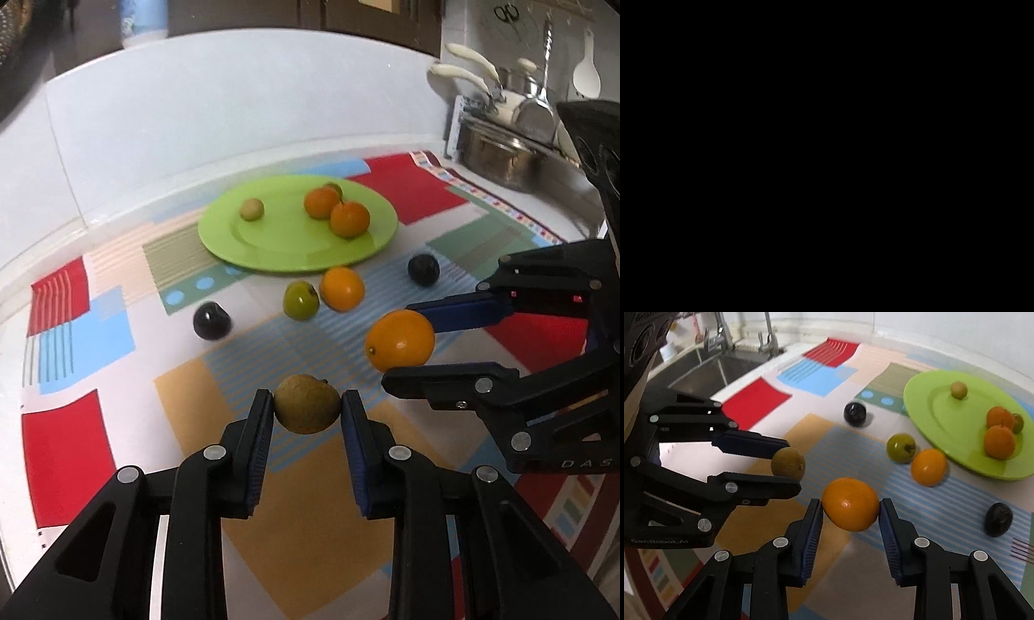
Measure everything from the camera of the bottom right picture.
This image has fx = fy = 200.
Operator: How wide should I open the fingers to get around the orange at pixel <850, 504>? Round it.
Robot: 3 cm.
